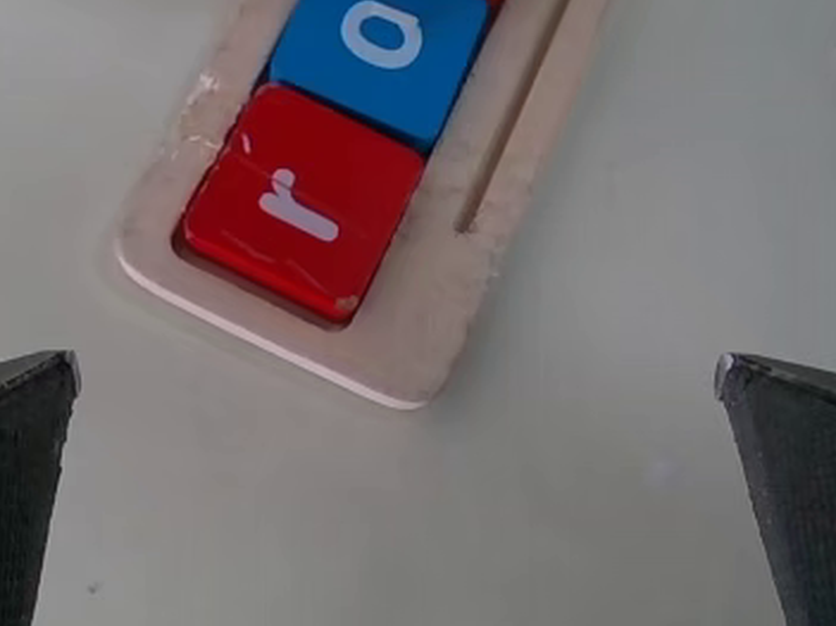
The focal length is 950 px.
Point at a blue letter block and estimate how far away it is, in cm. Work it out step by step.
Position in the image: (379, 39)
Opposite edges: (300, 2), (464, 79)
Apparent size = √((464 - 300)² + (79 - 2)²) = 181 px
Actual size ≈ 3.1 cm
Depth = focal length · actual size / apparent size = 950 · 3.1 / 181 = 16.3 cm
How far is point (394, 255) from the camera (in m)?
0.155
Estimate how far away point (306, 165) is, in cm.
15.0
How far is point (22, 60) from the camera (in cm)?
16.0
